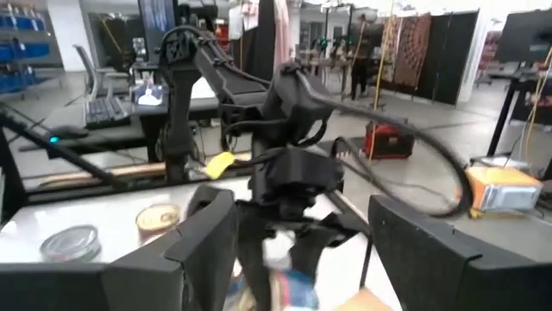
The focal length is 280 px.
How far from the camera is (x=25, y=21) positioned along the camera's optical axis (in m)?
3.970

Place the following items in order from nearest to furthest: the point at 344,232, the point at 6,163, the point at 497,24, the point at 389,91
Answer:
the point at 344,232 → the point at 6,163 → the point at 497,24 → the point at 389,91

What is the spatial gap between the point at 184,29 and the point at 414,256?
1.706ft

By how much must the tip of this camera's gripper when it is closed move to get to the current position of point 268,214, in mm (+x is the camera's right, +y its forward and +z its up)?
(-21, 155, -36)

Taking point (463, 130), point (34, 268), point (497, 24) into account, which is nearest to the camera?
point (34, 268)

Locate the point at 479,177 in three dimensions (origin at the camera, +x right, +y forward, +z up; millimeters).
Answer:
(1562, 2159, -160)

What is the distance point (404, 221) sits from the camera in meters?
0.081

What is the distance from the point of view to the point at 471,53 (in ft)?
16.067

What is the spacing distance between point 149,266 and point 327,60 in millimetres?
5149

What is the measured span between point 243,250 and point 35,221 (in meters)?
0.615

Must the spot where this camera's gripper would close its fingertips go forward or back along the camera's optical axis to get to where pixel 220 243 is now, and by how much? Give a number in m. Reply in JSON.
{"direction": "back", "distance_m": 0.024}

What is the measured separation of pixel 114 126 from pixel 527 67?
304.5 cm

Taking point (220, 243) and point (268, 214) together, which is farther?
point (268, 214)

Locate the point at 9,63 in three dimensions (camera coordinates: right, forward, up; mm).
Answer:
(-3861, 3954, 1338)

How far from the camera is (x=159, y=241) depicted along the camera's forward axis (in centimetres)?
6.7

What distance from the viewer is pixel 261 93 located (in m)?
0.370

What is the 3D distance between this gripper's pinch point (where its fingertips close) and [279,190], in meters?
0.160

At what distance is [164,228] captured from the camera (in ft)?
1.750

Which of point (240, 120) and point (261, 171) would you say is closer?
point (261, 171)

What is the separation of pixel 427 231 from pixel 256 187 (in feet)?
0.706

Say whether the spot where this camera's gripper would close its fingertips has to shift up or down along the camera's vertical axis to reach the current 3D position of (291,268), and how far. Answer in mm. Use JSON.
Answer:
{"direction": "down", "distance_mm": 85}

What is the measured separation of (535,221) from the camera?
80.52 inches

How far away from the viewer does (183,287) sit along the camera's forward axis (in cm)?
6.1

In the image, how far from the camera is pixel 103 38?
4.325 m

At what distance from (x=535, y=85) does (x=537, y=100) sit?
0.119 m

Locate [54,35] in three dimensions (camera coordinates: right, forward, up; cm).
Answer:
(-339.8, 416.4, 183.0)

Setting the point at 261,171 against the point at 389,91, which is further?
the point at 389,91
